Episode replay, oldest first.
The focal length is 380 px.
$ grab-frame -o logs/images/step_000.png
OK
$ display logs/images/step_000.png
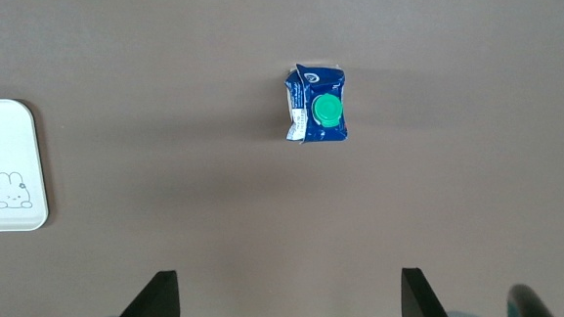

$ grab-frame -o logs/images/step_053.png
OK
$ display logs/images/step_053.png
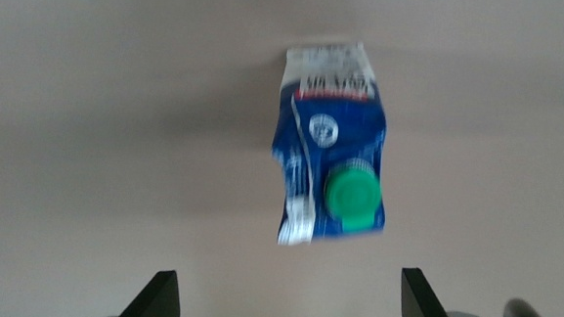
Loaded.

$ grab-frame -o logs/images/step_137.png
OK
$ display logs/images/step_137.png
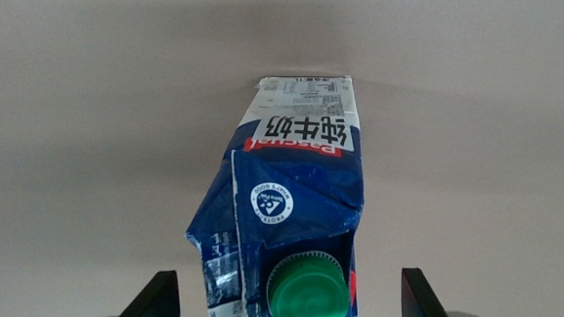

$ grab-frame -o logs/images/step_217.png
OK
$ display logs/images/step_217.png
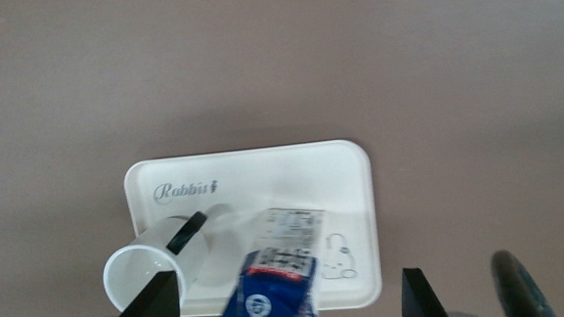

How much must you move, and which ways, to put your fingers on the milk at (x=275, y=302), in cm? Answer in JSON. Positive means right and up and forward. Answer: {"right_cm": -1.9, "up_cm": -8.3, "forward_cm": 12.0}
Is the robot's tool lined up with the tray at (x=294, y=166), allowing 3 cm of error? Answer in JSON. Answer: {"value": true}
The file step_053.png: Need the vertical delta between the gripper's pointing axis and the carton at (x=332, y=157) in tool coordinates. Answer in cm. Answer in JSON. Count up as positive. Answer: {"up_cm": 4.4}
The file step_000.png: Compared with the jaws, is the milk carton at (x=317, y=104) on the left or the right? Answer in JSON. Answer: {"value": "right"}
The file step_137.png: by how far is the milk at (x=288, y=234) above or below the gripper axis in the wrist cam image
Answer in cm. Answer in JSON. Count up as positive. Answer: {"up_cm": 2.6}
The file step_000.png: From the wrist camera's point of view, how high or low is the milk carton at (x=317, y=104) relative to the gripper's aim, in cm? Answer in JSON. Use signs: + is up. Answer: {"up_cm": 6.7}
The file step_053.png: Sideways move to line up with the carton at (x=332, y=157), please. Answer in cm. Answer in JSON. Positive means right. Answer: {"right_cm": 2.1}
